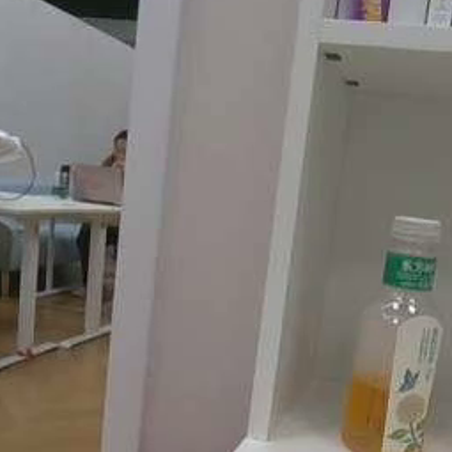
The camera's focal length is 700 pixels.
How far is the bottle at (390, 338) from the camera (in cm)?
56.0
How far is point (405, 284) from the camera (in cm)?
56.4
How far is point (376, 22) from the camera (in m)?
0.520
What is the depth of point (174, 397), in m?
0.896
